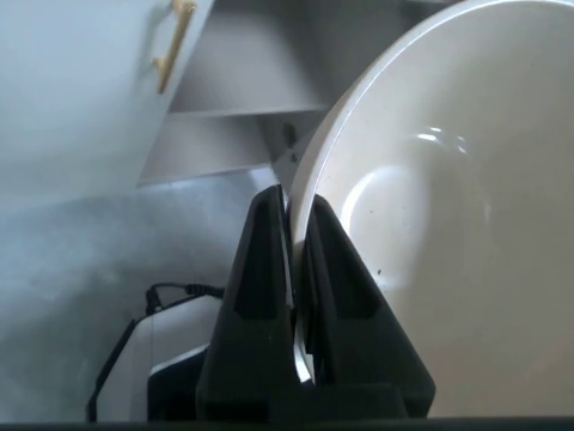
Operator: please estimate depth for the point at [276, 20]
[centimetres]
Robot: Approximately 82.8 cm.
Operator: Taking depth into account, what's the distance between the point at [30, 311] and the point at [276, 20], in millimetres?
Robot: Estimated: 798 mm.
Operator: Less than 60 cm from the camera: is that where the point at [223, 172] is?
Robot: No
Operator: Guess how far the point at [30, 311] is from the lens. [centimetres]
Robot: About 77.6 cm.
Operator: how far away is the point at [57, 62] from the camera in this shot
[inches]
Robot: Somewhere near 15.7 in.
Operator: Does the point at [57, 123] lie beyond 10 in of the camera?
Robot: Yes
